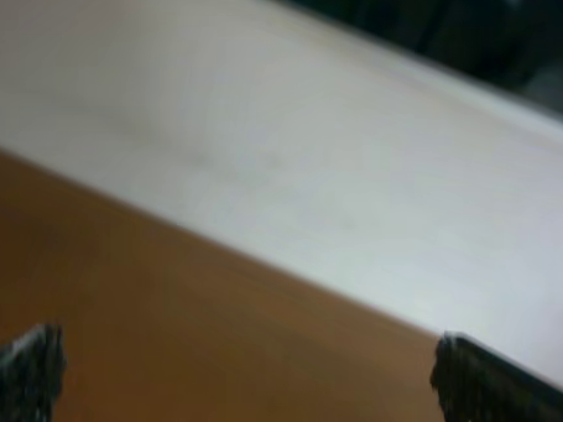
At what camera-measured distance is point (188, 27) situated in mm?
588

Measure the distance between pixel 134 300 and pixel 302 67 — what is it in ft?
1.31

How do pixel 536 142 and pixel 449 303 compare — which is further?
pixel 449 303

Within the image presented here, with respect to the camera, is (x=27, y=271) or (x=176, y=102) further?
(x=176, y=102)

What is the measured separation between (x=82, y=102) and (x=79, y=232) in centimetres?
23.1

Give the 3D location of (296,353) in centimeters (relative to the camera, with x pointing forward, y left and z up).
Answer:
(51.9, -1.8, -18.4)

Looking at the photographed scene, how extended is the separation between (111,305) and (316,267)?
1.176ft

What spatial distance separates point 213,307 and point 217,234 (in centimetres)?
19.3

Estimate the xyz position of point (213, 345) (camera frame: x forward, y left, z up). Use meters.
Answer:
(0.471, 0.081, -0.160)

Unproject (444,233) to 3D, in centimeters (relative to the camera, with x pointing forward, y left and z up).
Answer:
(66.2, -26.1, -3.6)

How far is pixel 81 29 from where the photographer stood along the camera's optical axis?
0.60 m

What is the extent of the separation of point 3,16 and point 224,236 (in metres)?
0.50

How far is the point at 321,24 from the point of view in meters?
0.59

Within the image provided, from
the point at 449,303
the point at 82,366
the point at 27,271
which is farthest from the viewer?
the point at 449,303

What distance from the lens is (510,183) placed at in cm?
62.3

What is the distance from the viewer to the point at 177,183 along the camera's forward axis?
676 mm

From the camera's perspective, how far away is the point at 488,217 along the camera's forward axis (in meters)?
0.64

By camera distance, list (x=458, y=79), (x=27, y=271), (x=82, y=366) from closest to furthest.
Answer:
(x=82, y=366) < (x=27, y=271) < (x=458, y=79)

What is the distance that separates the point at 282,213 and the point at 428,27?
1.160 ft

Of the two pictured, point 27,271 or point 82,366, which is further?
point 27,271

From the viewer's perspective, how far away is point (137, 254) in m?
0.57

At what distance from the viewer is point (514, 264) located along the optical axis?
26.29 inches

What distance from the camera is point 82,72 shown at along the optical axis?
624 mm
